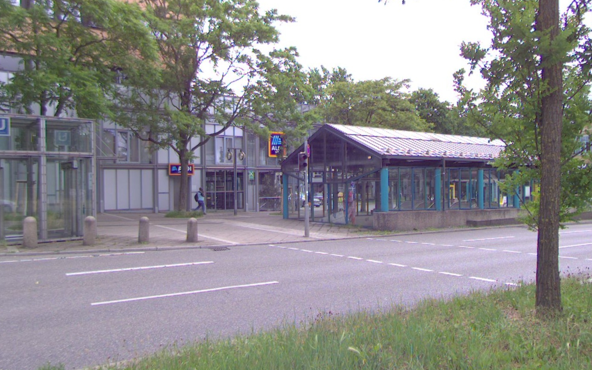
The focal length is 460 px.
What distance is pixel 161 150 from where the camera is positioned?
2981 centimetres

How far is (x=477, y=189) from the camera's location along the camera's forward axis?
905 inches

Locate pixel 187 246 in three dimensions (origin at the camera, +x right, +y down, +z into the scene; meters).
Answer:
(-3.13, 1.69, 13.16)

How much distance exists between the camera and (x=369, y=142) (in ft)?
64.0

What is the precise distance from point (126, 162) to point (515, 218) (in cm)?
2709

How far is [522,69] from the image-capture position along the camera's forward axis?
14.1ft

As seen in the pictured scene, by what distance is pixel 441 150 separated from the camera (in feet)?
71.1

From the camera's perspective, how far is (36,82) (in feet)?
47.4

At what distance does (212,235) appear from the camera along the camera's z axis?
15.2 meters

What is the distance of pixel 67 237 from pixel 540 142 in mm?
12880

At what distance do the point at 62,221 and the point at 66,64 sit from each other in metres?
5.03

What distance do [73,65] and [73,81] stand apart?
0.61 m

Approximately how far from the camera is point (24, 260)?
10372 millimetres

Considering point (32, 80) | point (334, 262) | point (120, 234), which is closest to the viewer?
point (334, 262)

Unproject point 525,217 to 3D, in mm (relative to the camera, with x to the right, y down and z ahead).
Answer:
(2301, 313, 4592)

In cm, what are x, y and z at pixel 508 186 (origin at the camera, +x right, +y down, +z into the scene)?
(221, 1, 477)

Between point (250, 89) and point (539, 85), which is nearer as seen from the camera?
point (539, 85)

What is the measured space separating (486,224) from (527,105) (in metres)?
18.2

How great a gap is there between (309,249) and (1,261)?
7.12m

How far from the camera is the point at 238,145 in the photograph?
91.3 feet

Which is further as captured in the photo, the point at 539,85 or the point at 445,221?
the point at 445,221

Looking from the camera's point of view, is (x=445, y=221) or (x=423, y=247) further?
(x=445, y=221)

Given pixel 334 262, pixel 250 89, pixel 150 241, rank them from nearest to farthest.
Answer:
1. pixel 334 262
2. pixel 150 241
3. pixel 250 89
